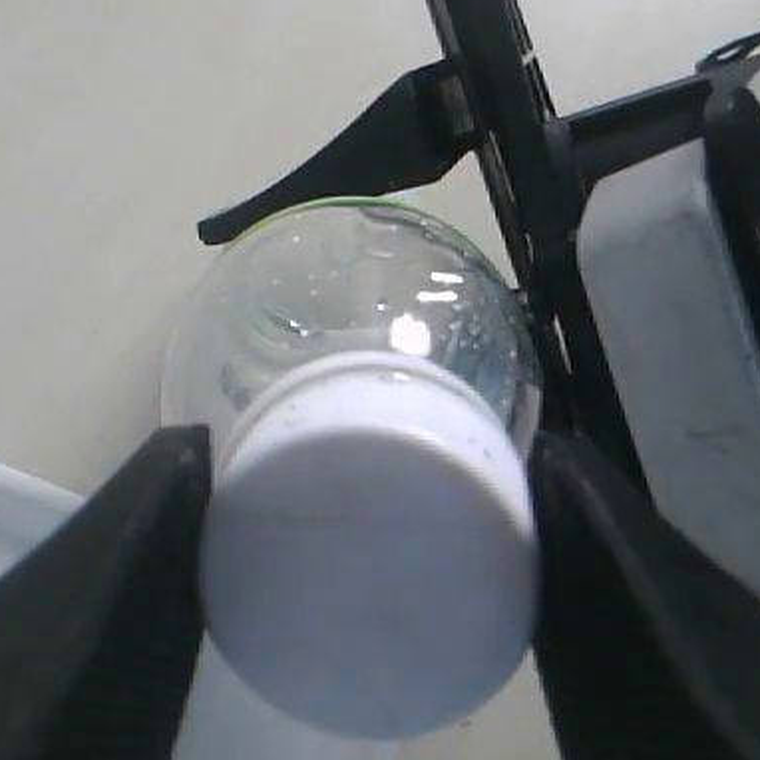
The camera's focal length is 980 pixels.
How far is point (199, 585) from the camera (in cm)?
10.6
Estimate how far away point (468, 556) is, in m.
0.09
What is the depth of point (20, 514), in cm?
29.3
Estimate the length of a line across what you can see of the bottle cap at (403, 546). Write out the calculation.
Physical size: about 3.5 cm
Endpoints: (203, 546), (536, 546)
Apparent size = 536 - 203 = 333 px
